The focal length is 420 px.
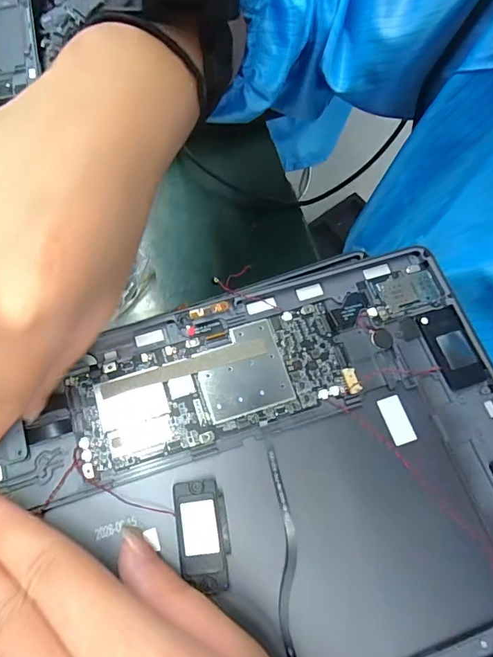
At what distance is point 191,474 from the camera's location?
0.177 m

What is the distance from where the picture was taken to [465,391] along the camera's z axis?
202mm

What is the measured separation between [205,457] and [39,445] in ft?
0.226

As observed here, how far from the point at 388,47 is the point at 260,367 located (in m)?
0.184

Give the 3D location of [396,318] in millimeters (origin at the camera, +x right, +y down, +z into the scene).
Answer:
(70, -6, 208)

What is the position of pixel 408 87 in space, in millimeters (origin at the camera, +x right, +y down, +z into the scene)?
(95, -144, 255)

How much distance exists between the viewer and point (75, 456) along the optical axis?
0.168 m

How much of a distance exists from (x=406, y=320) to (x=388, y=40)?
0.149 metres

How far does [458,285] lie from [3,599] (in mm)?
238

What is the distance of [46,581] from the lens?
4.85 inches

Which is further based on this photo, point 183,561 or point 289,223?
point 289,223

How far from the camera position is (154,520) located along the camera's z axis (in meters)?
0.168

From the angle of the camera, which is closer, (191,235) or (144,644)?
(144,644)

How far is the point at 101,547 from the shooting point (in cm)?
16.1

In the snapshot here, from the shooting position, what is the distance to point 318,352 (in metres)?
0.198

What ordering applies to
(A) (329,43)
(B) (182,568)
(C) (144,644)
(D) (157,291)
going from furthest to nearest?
(D) (157,291), (A) (329,43), (B) (182,568), (C) (144,644)

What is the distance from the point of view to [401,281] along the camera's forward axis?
0.212 metres

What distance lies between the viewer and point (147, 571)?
0.145 m

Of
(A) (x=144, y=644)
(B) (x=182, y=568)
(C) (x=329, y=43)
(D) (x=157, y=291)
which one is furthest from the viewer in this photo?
(D) (x=157, y=291)

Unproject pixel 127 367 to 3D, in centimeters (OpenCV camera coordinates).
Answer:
(-5.4, 1.7, 18.2)

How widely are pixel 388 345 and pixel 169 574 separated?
0.134 metres

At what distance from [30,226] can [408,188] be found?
0.246 meters
